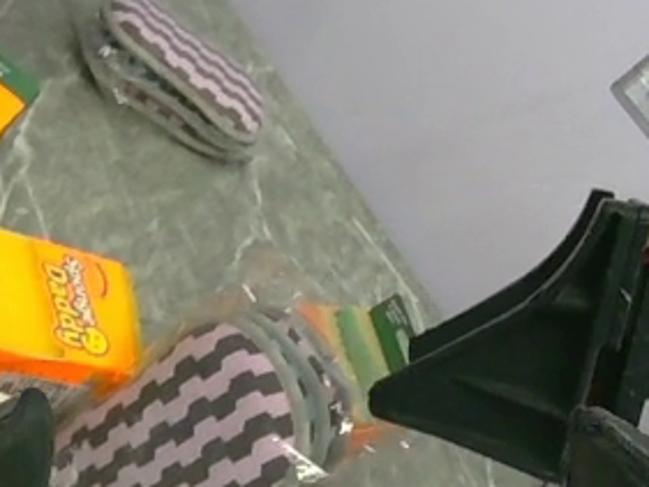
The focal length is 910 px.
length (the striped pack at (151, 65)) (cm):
14.8
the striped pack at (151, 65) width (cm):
7.2
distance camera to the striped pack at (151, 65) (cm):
65.4
